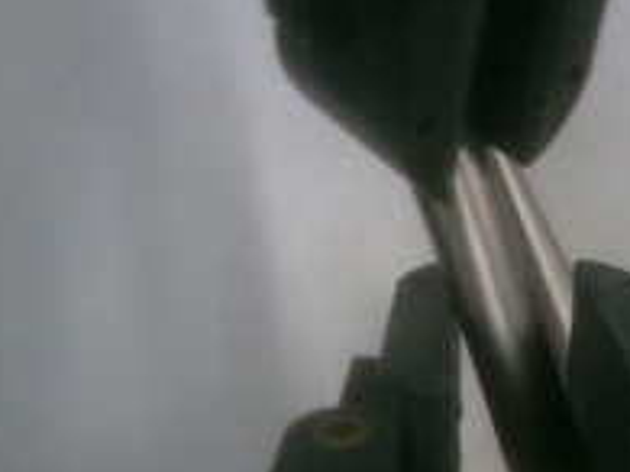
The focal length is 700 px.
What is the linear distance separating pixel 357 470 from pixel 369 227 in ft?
0.355

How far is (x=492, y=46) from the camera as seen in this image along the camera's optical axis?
8.0 centimetres

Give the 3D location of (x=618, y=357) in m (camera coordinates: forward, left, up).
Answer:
(0.066, -0.030, -0.012)

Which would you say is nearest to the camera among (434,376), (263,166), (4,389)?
(434,376)

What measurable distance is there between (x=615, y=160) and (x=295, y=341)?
9.9cm

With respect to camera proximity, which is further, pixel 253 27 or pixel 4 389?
pixel 253 27

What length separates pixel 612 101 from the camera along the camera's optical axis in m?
0.188

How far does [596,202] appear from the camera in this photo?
17.2 cm

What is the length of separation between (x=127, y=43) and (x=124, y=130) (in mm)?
24

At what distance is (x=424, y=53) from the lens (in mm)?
63

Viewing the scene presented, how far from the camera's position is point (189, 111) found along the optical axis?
0.169m

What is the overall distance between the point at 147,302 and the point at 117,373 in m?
0.015

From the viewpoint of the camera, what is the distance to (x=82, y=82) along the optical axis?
0.169 meters

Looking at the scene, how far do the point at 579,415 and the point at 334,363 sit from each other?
0.077m

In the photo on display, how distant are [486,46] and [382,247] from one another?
8.3cm

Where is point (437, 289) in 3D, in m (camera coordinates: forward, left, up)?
(0.082, -0.015, -0.006)

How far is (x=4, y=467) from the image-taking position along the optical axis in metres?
0.132

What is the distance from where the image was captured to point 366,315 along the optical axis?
0.152 m

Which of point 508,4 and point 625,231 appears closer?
point 508,4

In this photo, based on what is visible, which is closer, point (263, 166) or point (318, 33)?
point (318, 33)

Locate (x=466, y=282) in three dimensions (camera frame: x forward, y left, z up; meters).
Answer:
(0.079, -0.017, -0.005)

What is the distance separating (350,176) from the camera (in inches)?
6.56

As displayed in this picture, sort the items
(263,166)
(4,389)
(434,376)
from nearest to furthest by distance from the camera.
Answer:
(434,376), (4,389), (263,166)
